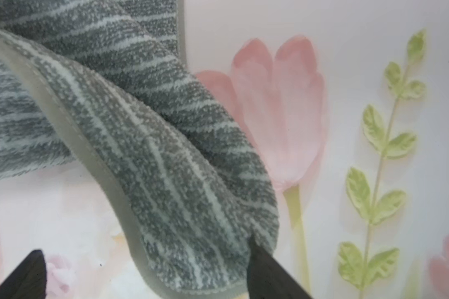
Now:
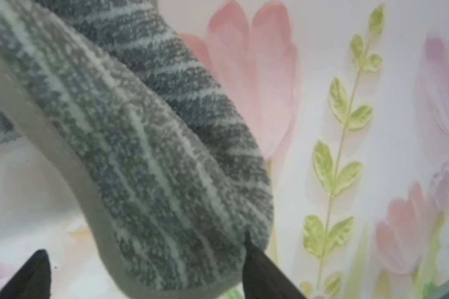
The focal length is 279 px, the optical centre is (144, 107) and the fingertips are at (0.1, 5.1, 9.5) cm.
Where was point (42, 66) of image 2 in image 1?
[89, 111]
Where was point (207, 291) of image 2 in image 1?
[218, 294]
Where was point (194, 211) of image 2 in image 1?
[202, 222]
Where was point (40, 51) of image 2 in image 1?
[88, 101]
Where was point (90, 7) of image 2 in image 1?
[126, 62]
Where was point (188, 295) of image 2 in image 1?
[202, 295]
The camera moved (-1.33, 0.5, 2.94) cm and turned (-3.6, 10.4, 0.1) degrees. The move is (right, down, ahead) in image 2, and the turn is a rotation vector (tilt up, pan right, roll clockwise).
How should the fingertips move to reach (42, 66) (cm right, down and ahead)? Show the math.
Same point in image 1: (89, 111)
Lens distortion: small, but non-square pixels can throw off triangulation
Depth by eye ≈ 8.6 cm
Right of the camera = (x − centre x) × depth / focal length = (42 − 144) × 8.6 / 279 = -3.1 cm
Down from the camera = (y − centre y) × depth / focal length = (66 − 107) × 8.6 / 279 = -1.3 cm
Offset = (right, down, depth) − fingertips = (-3.1, -1.3, 8.6) − (0.1, 5.1, 9.5) = (-3.2, -6.4, -0.9) cm
Would the fingertips close on that exact spot? no
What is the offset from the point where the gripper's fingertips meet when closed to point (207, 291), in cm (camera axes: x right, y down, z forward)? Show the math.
Same point in image 1: (218, 294)
Lens distortion: small
Without the rotation = (218, 294) rotated by (3.6, -10.4, -0.1) degrees = (164, 264)
Shift in x = 164 − 207 = -43 px
Pixels from centre = 164 − 144 = 20 px
Depth = (focal length × move right − pixels from centre × move ahead) / shift = (279 × (-1.33) − 20 × 2.94) / (-43) = (-371.07 − 58.8) / (-43) = -429.87 / (-43) = 10.0 cm
Right of the camera ≈ 2.3 cm
Down from the camera ≈ 6.2 cm
Offset = (right, down, depth) − fingertips = (2.3, 6.2, 10.0) − (0.1, 5.1, 9.5) = (2.2, 1.1, 0.5) cm
Would the fingertips close on that exact spot? maybe
